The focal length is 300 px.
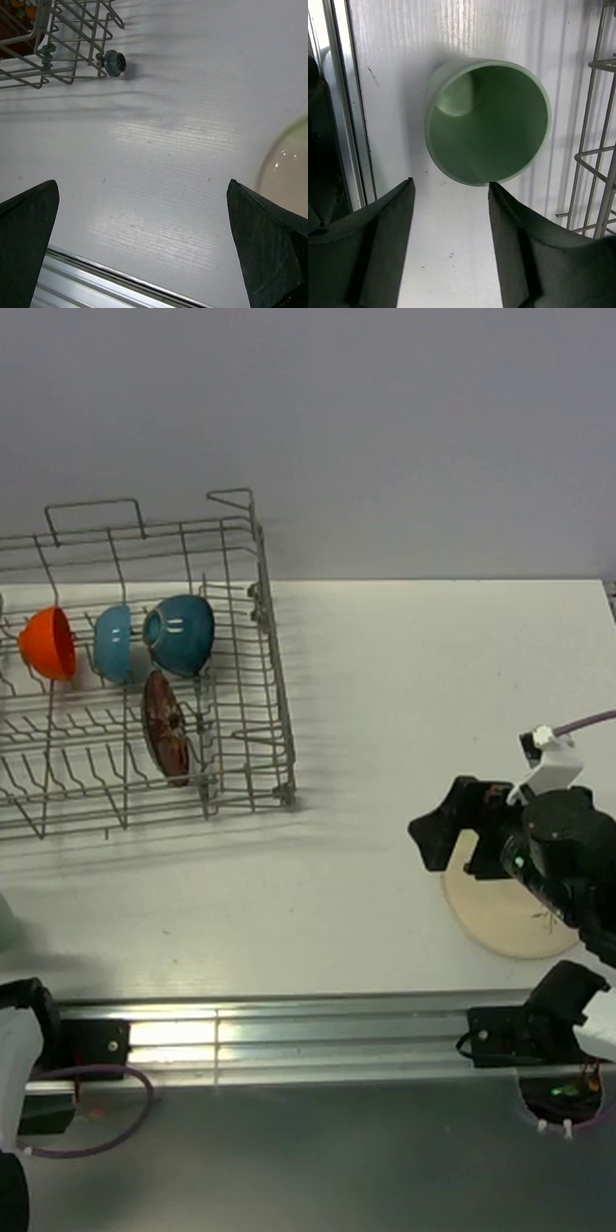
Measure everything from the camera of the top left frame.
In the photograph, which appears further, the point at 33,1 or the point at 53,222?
the point at 33,1

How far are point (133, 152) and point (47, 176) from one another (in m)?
0.153

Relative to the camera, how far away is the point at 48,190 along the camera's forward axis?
136 mm

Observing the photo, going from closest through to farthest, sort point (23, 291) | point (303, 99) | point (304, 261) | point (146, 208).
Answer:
point (304, 261)
point (23, 291)
point (303, 99)
point (146, 208)

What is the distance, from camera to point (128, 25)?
1.414 feet

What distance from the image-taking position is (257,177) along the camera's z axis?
1.066ft

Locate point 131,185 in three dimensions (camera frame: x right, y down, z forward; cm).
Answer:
(-2.9, 4.1, 39.3)

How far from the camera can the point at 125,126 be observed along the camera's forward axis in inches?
16.11

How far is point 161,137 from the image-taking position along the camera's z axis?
38.4 cm

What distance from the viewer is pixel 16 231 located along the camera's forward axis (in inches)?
4.10

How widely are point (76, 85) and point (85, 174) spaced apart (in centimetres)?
14.0

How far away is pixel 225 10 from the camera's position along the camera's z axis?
14.60 inches

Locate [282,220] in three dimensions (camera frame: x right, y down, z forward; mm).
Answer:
(40, 21, 93)

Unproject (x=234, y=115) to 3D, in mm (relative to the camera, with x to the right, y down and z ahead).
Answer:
(95, -45, 348)

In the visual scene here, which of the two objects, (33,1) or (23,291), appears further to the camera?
(33,1)

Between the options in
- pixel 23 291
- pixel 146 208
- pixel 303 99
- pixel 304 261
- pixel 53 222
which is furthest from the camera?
pixel 146 208

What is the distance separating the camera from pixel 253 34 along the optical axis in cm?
35.2

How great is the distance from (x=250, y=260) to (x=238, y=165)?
0.767ft

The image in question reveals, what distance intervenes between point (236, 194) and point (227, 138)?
222 millimetres

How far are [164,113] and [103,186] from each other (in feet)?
0.429

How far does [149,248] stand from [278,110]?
222mm

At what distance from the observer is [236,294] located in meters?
0.319

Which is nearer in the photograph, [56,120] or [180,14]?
[180,14]
